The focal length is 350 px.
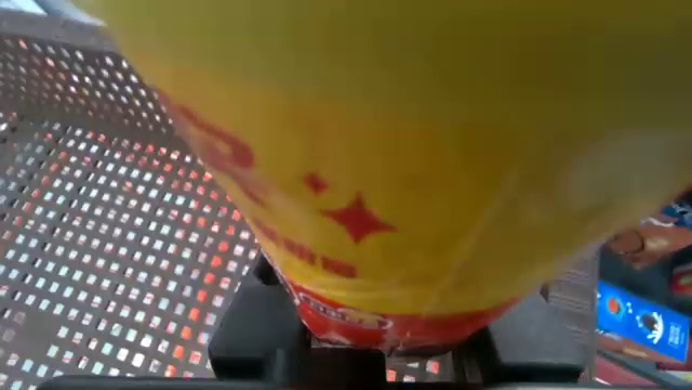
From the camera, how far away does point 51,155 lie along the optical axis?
0.278 m

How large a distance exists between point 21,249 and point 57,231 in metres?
0.025

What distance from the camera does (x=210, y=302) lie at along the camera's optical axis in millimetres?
224

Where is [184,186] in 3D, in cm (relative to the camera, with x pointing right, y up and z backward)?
(-11.9, 0.9, -25.9)

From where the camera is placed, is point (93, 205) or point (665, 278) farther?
point (665, 278)

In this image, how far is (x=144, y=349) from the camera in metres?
0.214

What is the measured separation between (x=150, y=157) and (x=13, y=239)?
0.108 meters

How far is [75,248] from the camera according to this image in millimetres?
244

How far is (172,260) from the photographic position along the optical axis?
23.7 centimetres

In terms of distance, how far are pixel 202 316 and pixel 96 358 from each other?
67 mm

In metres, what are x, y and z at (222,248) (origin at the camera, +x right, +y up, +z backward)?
(-0.083, -0.033, -0.238)

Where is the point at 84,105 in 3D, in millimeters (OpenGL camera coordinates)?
(-203, 73, -272)

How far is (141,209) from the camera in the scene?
253mm

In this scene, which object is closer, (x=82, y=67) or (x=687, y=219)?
(x=82, y=67)

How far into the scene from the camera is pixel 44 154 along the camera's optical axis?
0.279 m

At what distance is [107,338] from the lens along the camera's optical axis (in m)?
0.218

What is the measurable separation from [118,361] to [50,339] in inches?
1.94

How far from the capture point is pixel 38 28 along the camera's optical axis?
0.774 feet

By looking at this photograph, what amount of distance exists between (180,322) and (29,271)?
0.385ft

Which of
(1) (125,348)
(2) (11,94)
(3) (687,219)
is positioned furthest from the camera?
(3) (687,219)

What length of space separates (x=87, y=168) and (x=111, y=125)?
0.039 m

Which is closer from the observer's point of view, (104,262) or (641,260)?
(104,262)

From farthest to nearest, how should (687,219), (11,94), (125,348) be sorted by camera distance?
(687,219), (11,94), (125,348)
